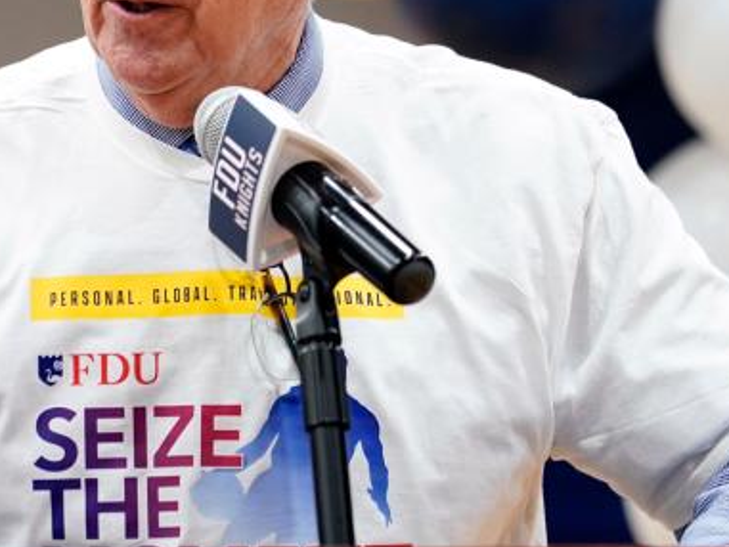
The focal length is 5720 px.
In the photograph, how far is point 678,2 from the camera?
6.61 m

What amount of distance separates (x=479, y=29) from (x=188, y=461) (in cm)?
242

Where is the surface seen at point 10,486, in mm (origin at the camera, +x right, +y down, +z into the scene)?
(-259, 156, 4184)

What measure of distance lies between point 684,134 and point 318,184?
12.9 feet

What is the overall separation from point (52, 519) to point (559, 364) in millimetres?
450

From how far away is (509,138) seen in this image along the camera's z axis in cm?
448

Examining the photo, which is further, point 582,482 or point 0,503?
point 582,482

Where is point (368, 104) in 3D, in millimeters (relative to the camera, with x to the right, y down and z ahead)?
(3, -134, 4520)

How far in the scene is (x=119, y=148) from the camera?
4398 mm

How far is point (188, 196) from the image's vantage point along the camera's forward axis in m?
4.34

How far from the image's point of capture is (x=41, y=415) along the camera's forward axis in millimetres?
4196

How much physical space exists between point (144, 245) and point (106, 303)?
62 mm

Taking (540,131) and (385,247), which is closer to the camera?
(385,247)

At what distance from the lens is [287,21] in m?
4.46

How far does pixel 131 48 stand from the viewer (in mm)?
4210

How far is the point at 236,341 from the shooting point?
13.9ft

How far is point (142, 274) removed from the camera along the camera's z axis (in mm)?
4290

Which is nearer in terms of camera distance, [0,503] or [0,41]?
[0,503]

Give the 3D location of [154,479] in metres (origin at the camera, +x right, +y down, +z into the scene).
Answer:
(-0.15, 0.15, 4.16)

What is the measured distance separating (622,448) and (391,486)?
218 mm

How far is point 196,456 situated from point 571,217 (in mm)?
423

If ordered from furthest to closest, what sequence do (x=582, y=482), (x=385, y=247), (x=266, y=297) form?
(x=582, y=482), (x=266, y=297), (x=385, y=247)

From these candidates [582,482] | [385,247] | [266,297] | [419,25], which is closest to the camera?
[385,247]
